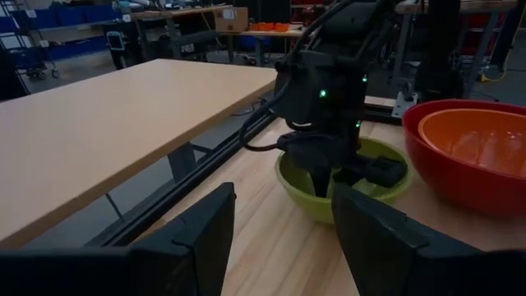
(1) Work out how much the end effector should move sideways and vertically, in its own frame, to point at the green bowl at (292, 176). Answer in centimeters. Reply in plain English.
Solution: In gripper coordinates, pointing the fingers straight at the green bowl at (292, 176) calls for a shift of 3.3 centimeters to the right and 12.5 centimeters down.
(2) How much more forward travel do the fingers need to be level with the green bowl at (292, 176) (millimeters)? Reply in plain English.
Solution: Depth-wise, along the approach, the green bowl at (292, 176) lies in front of the fingers by 283 millimeters.
